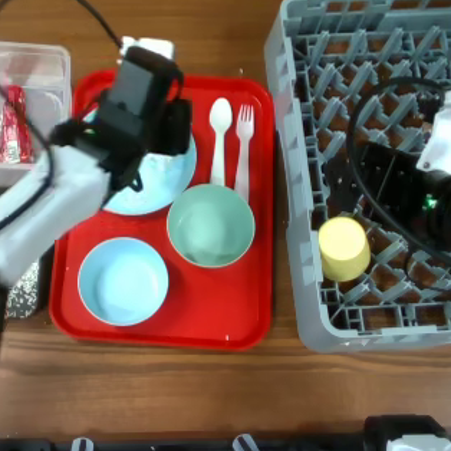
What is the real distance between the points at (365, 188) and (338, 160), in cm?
5.8
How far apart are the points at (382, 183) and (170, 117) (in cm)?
26.8
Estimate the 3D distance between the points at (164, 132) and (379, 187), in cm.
27.2
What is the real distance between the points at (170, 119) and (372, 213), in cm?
27.0
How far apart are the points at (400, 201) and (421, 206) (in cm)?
2.8
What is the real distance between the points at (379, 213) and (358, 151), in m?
0.059
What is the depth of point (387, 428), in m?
0.691
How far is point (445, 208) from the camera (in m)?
0.537
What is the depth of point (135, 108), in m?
0.635
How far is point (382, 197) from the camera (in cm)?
58.5
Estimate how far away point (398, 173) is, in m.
0.583
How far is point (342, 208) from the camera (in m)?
0.609
